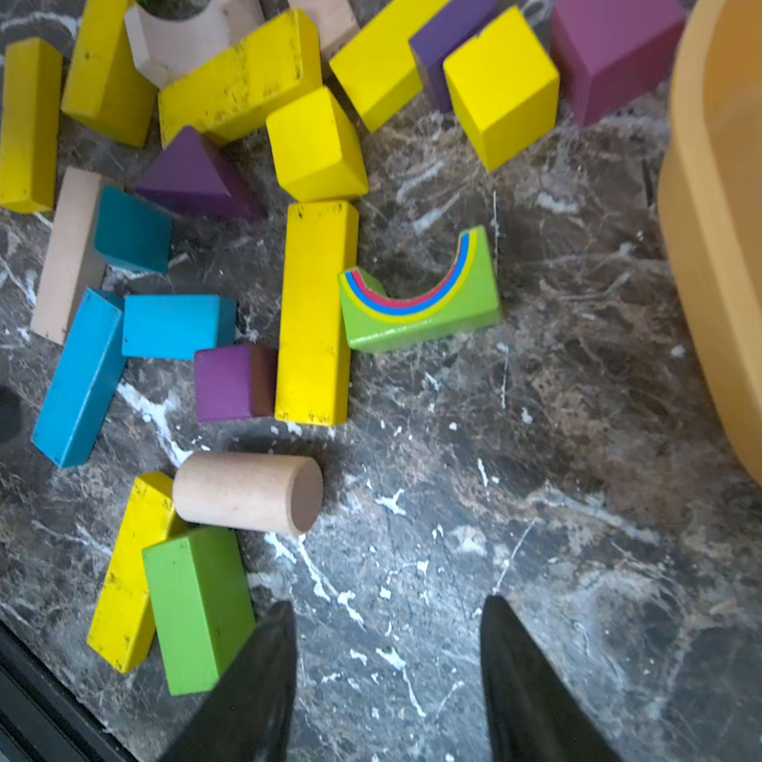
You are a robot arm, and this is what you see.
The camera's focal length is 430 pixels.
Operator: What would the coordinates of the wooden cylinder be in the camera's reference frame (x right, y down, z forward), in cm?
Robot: (-6.1, 4.4, 17.7)
